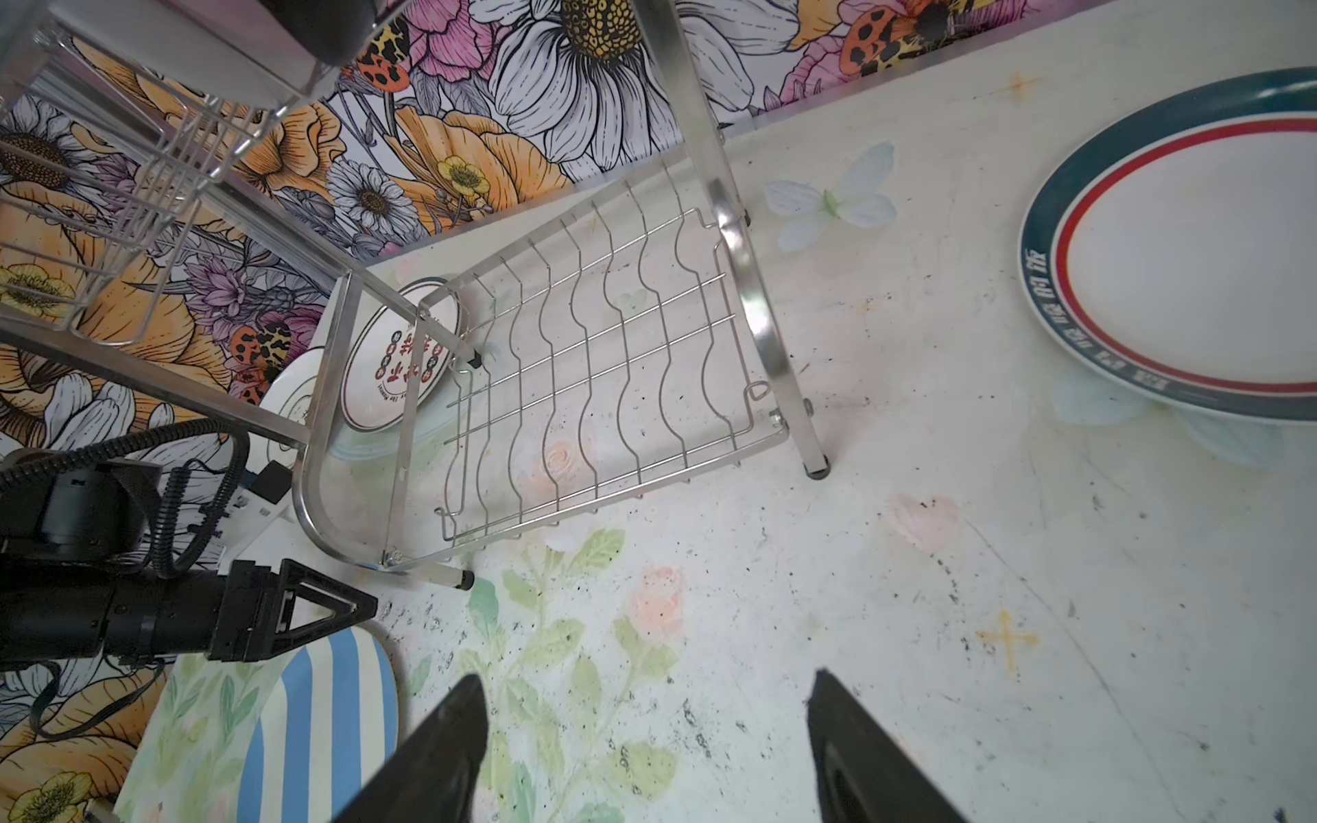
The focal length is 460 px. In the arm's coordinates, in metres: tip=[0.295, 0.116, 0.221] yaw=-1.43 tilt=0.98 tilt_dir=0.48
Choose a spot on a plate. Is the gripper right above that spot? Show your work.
Plate: at (1168, 238)
Going straight down, the gripper lands at: (812, 675)
Gap right in the picture: about 0.227 m
Gap up in the picture: about 0.215 m
Picture right, in the arm's axes = (cos(yaw), sin(yaw)) = (cos(-1.43), sin(-1.43)) = (0.140, -0.990)
Picture up, in the arm's axes = (-sin(yaw), cos(yaw)) = (0.990, 0.140)
Move = gap right * picture right + gap up * picture up = 0.227 * (0.140, -0.990) + 0.215 * (0.990, 0.140) = (0.245, -0.195) m
Target = tip + move = (0.295, 0.116) + (0.245, -0.195) = (0.540, -0.079) m
Distance to move = sqrt(0.245^2 + (-0.195)^2) = 0.313 m
Lined up (within 0.02 m)? 0.313 >= 0.02, so no
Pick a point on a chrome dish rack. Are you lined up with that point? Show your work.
Chrome dish rack: at (614, 392)
Going straight down, the gripper lands at: (812, 675)
Gap right in the picture: about -0.137 m
Gap up in the picture: about 0.203 m
Picture right, in the arm's axes = (cos(yaw), sin(yaw)) = (cos(-1.43), sin(-1.43)) = (0.140, -0.990)
Picture up, in the arm's axes = (-sin(yaw), cos(yaw)) = (0.990, 0.140)
Move = gap right * picture right + gap up * picture up = -0.137 * (0.140, -0.990) + 0.203 * (0.990, 0.140) = (0.182, 0.164) m
Target = tip + move = (0.295, 0.116) + (0.182, 0.164) = (0.477, 0.280) m
Distance to move = sqrt(0.182^2 + 0.164^2) = 0.245 m
Lined up (within 0.02 m)? 0.245 >= 0.02, so no
